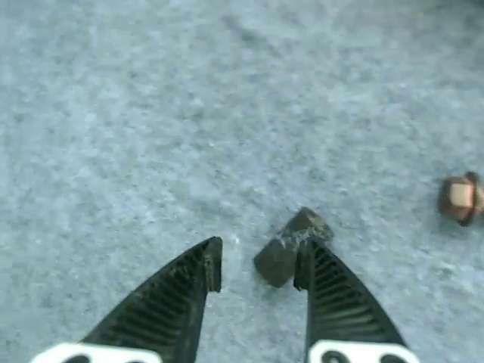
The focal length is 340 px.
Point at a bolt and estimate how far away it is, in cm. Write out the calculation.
Pixel: (461, 200)
Endpoints: (461, 177), (461, 224)
Span in pixels = 224 - 177 = 47 px
Actual span ≈ 1.8 cm
Depth = focal length * actual span / span in pixels = 340 * 1.8 / 47 = 13.0 cm
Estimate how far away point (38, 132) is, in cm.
20.4
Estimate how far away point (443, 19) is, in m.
0.135
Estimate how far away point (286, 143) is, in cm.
15.7
